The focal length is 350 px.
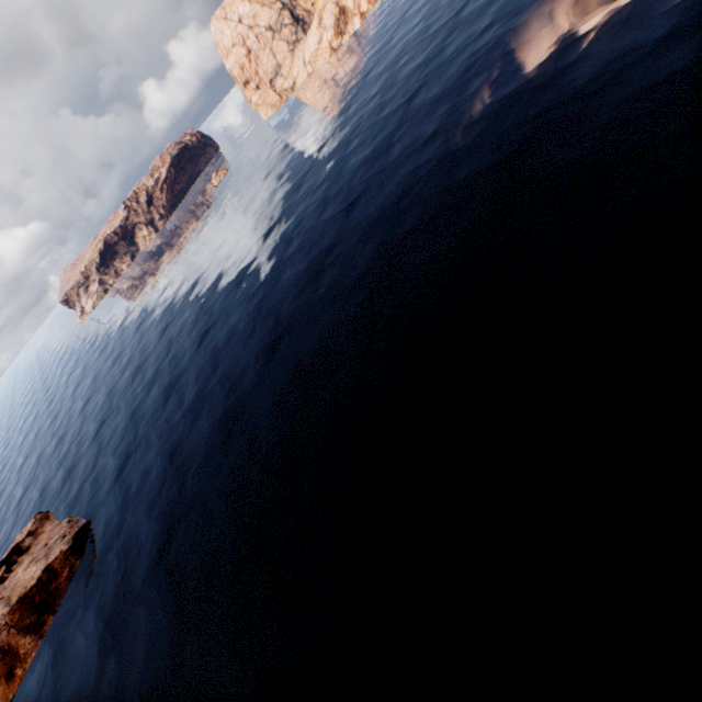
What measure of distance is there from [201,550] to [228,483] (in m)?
5.32

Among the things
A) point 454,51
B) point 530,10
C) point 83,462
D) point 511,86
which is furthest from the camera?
point 83,462

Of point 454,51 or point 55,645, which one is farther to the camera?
point 454,51

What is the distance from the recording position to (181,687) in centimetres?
2294

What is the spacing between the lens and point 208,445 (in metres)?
35.9

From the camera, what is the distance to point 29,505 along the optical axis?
64.8 m

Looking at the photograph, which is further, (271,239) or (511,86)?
(271,239)

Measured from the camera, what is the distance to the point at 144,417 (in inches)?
2012

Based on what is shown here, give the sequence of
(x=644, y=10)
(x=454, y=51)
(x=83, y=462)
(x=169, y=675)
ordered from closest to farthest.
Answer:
1. (x=169, y=675)
2. (x=644, y=10)
3. (x=454, y=51)
4. (x=83, y=462)

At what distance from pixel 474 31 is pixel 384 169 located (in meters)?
24.5

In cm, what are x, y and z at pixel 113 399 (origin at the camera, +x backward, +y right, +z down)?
(-6512, -4406, 906)

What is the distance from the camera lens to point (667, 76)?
23312 mm

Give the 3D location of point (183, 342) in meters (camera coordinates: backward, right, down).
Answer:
(-56.75, -27.04, -1.33)

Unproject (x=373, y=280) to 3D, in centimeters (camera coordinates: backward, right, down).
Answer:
(-3256, 209, -656)

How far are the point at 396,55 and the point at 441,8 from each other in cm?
1000

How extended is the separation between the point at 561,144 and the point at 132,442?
193 ft

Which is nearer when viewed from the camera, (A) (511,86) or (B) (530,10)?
(A) (511,86)

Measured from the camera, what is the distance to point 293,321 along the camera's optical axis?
3797 centimetres

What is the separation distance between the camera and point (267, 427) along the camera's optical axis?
31391 mm

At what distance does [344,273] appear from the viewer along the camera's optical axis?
36.3 meters

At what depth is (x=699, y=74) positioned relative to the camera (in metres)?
21.9

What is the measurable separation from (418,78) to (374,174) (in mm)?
20322

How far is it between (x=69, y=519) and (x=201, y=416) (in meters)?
28.2
